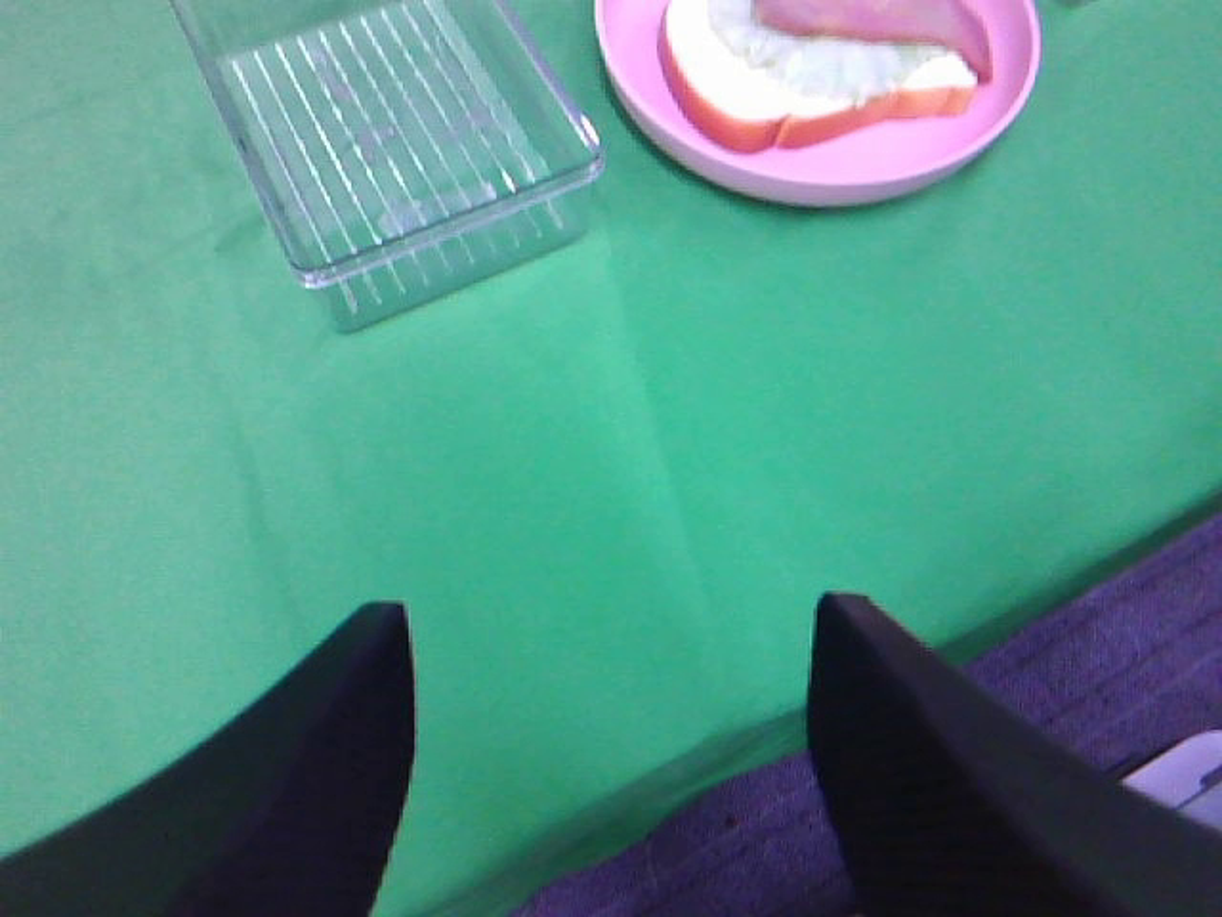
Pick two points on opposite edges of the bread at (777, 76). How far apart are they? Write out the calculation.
Real span ≈ 14.6 cm
Edges: (667, 76), (976, 76)
Span in the image = 976 − 667 = 309 px
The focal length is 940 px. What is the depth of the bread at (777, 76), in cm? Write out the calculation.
Distance from the camera = focal length × real span ÷ span in the image = 940 × 14.6 ÷ 309 = 44.4 cm
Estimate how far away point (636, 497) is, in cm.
37.2
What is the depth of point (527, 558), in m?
0.360
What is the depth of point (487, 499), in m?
0.370
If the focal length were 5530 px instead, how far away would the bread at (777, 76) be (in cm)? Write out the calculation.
Distance from the camera = focal length × real span ÷ span in the image = 5530 × 14.6 ÷ 309 = 261.3 cm
